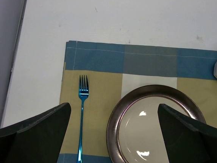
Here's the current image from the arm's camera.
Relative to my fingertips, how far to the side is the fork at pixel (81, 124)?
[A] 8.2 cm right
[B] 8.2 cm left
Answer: [B] 8.2 cm left
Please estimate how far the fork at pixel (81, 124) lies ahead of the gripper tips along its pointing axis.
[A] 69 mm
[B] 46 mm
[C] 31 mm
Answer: [A] 69 mm
